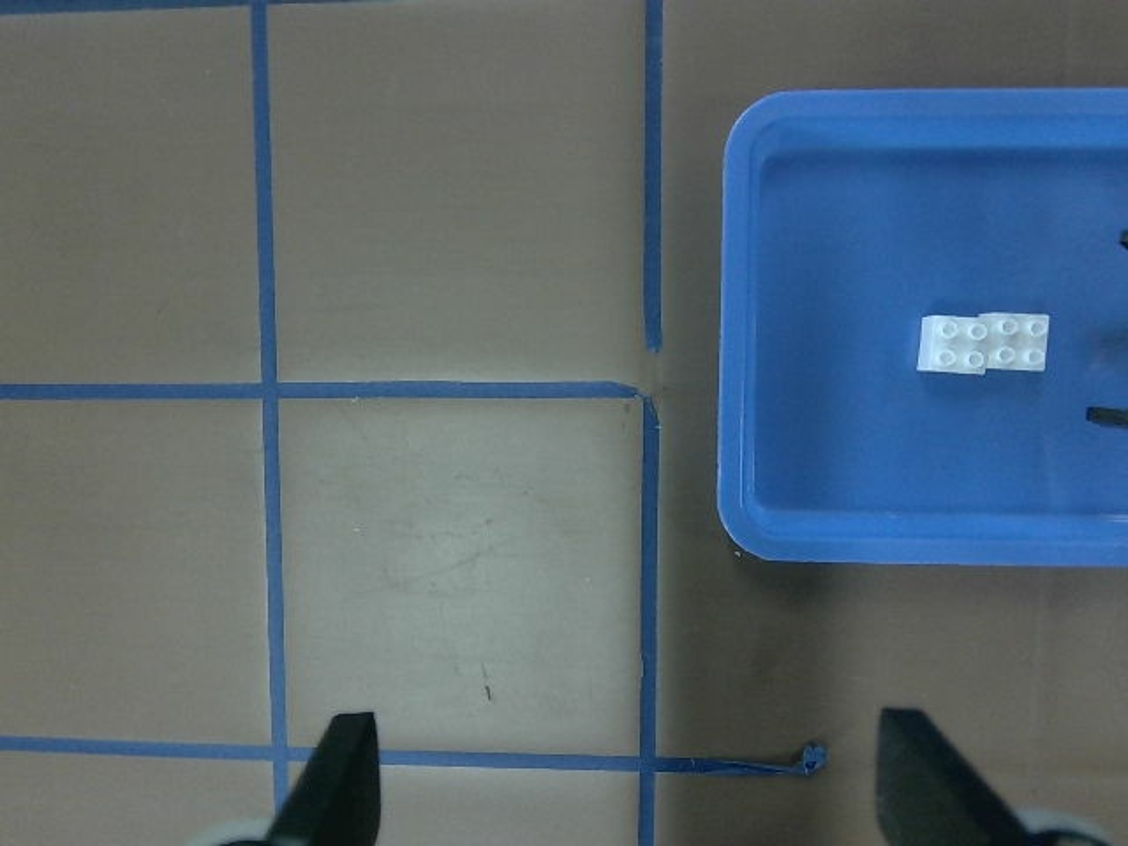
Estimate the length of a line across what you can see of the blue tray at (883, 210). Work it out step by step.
Physical size ≈ 26.5 cm
Edge pixels: (923, 92), (923, 561)
Size in the image = 561 - 92 = 469 px
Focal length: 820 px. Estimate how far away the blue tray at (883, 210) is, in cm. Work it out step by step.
Distance = focal length · physical size / size in the image = 820 · 26.5 / 469 = 46.3 cm
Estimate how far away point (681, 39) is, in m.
0.488
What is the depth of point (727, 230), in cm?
46.4
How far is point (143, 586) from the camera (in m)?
0.537
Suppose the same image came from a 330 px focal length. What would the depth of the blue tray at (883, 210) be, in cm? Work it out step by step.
Distance = focal length · physical size / size in the image = 330 · 26.5 / 469 = 18.6 cm
